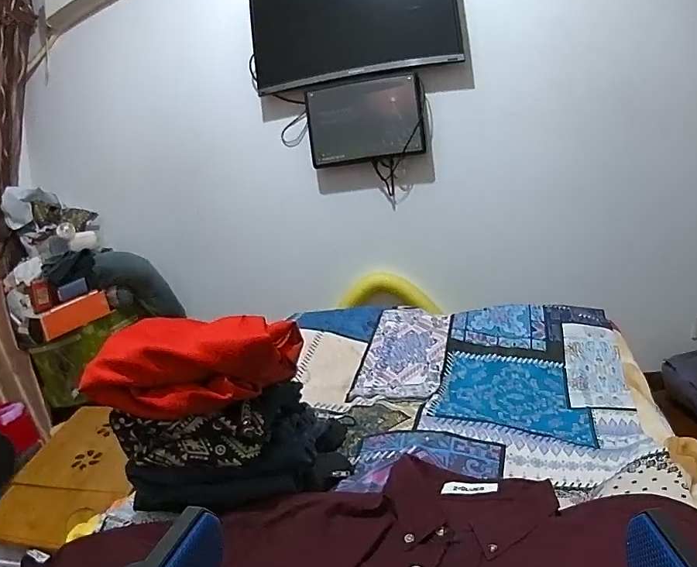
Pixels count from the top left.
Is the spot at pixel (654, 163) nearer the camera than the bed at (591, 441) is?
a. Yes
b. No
b. No
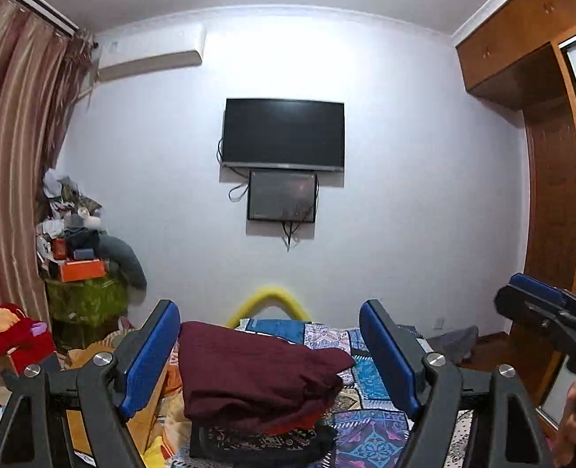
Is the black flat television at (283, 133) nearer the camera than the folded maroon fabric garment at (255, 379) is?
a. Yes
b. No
b. No
